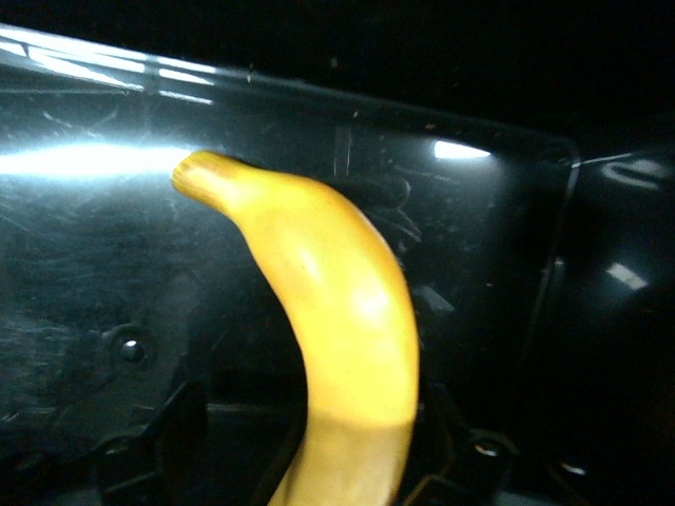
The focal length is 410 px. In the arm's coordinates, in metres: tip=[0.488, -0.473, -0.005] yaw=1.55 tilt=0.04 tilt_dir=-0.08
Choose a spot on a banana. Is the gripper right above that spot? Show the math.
Banana: at (331, 269)
Where the gripper would land: (315, 412)
Gap right in the picture: about 0.010 m
Gap up in the picture: about 0.064 m
Picture right, in the arm's axes = (cos(yaw), sin(yaw)) = (cos(1.55), sin(1.55)) = (0.021, 1.000)
Picture up, in the arm's axes = (-sin(yaw), cos(yaw)) = (-1.000, 0.021)
Move = gap right * picture right + gap up * picture up = 0.010 * (0.021, 1.000) + 0.064 * (-1.000, 0.021) = (-0.064, 0.011) m
Goal = tip + move = (0.488, -0.473) + (-0.064, 0.011) = (0.424, -0.462) m
Distance to move = sqrt((-0.064)^2 + 0.011^2) = 0.065 m
Lined up (within 0.02 m)? 0.065 >= 0.02, so no
